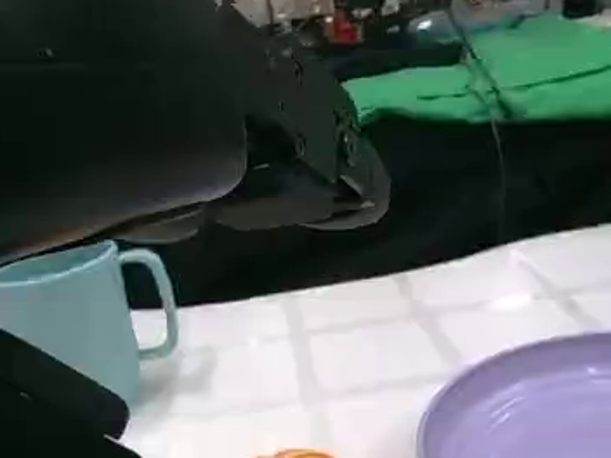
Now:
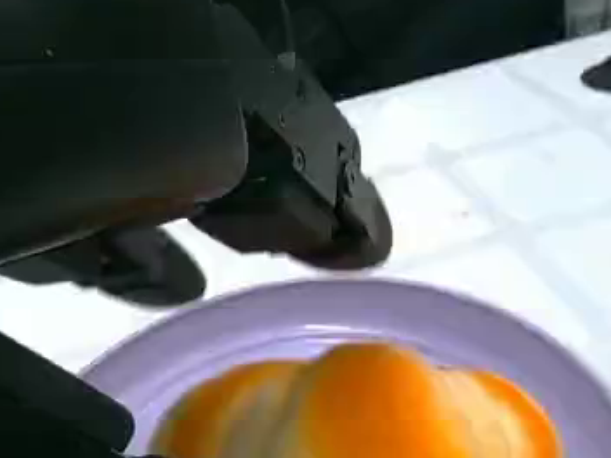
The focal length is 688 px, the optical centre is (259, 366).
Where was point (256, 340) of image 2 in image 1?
[580, 376]
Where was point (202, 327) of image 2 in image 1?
[539, 360]
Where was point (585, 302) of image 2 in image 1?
out of view
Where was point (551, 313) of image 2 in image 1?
out of view
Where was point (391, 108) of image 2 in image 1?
out of view
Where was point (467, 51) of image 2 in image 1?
out of view
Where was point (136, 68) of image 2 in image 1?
on the gripper
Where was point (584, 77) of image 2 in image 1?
out of view
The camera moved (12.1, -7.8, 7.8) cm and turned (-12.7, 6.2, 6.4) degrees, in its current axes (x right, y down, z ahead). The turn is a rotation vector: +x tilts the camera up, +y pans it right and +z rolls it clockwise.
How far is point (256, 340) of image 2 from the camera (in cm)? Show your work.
In image 1: (580, 376)
Lens distortion: small
Without the rotation = (580, 376) rotated by (12.7, -6.2, -6.4) degrees = (491, 193)
Parallax in x = 491 - 256 = 235 px
Pixels from centre = 491 - 259 = 232 px
Depth = (focal length × move right - pixels from centre × move ahead) / parallax = (688 × 12.1 - 232 × 7.8) / 235 = (8324.8 - 1809.6) / 235 = 6515.2 / 235 = 27.7 cm
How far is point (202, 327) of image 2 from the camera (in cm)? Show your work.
In image 1: (539, 360)
Lens distortion: small
Without the rotation = (539, 360) rotated by (12.7, -6.2, -6.4) degrees = (452, 181)
Parallax in x = 452 - 202 = 250 px
Pixels from centre = 452 - 259 = 193 px
Depth = (focal length × move right - pixels from centre × move ahead) / parallax = (688 × 12.1 - 193 × 7.8) / 250 = (8324.8 - 1505.4) / 250 = 6819.4 / 250 = 27.3 cm
